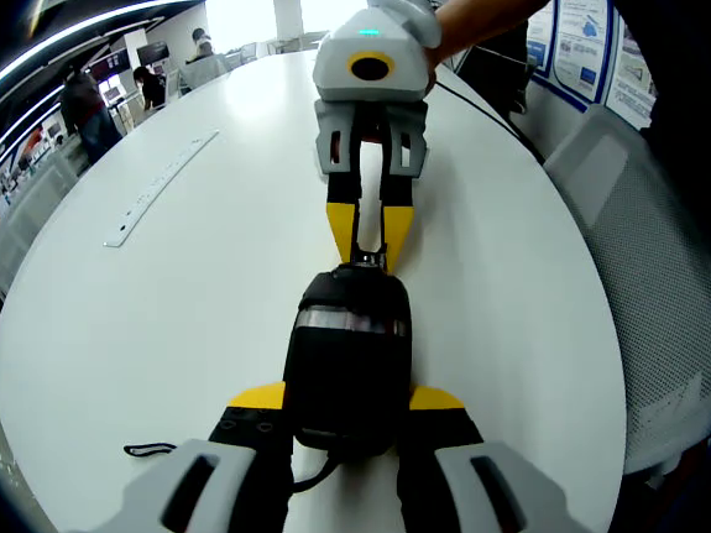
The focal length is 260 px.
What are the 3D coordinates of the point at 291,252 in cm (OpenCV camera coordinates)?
(-5.5, -1.2, 21.8)

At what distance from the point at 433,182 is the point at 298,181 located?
0.153 metres

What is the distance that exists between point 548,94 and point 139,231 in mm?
2761

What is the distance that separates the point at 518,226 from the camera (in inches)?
9.21

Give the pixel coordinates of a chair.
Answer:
(662, 287)

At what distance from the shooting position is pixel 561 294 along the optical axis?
0.601 ft

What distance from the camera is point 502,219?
0.786ft

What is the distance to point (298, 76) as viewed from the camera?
68.8 cm

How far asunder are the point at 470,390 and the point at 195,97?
1.156 metres

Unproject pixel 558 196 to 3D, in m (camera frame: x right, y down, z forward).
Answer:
(0.281, -0.097, 0.272)

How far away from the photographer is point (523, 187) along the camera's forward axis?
0.278 metres

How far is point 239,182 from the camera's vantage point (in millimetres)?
288

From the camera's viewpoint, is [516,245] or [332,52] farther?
[516,245]

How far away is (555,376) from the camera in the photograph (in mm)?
142

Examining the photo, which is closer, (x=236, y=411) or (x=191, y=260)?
(x=236, y=411)

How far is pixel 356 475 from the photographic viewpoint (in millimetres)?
117

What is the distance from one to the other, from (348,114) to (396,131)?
3.9 centimetres
